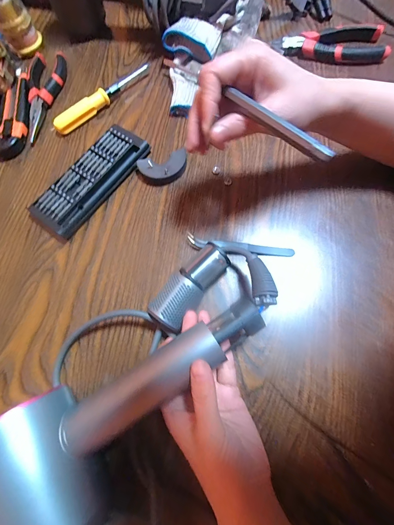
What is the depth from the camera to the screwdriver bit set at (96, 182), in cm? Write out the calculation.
Edge pixels: (44, 228), (137, 135)
Real size parallel to the image plane: about 16.2 cm
Size in pixels = sqrt((137 - 44)^2 + (228 - 135)^2) = 132 px
Focal length: about 250 px
Distance = focal length * real size / size in pixels = 250 * 16.2 / 132 = 30.7 cm
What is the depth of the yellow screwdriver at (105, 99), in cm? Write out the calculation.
Edge pixels: (55, 130), (149, 64)
Real size parallel to the image plane: about 16.1 cm
Size in pixels = sqrt((149 - 55)^2 + (130 - 64)^2) = 115 px
Distance = focal length * real size / size in pixels = 250 * 16.1 / 115 = 35.0 cm
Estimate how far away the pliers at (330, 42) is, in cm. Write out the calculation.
Edge pixels: (277, 51), (389, 45)
Real size parallel to the image plane: about 16.5 cm
Size in pixels = sqrt((389 - 277)^2 + (51 - 45)^2) = 112 px
Distance = focal length * real size / size in pixels = 250 * 16.5 / 112 = 36.8 cm
